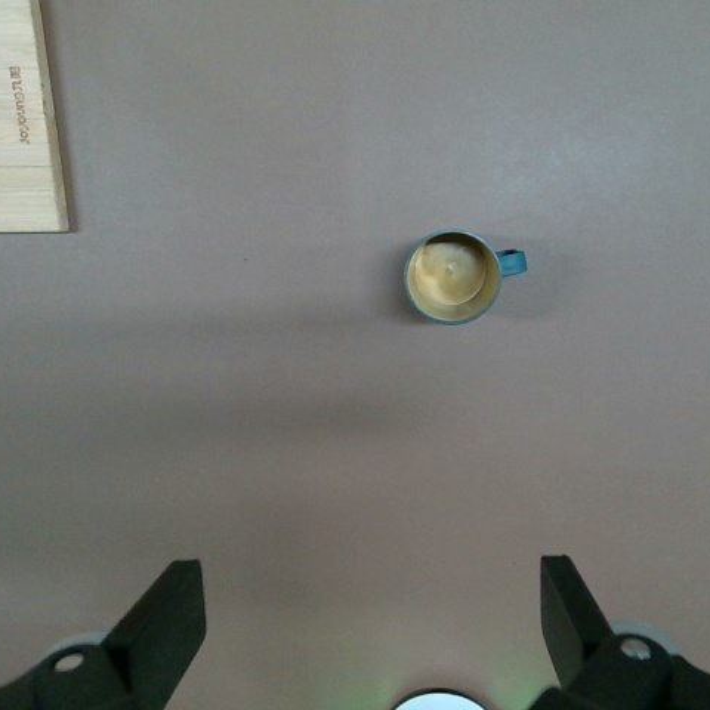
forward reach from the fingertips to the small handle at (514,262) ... 40.5 cm
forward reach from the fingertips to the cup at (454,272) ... 43.2 cm
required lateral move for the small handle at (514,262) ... right
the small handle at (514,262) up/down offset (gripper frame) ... up 10.5 cm
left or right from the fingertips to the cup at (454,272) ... right
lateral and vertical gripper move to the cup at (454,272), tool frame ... right 5.7 cm, up 9.6 cm
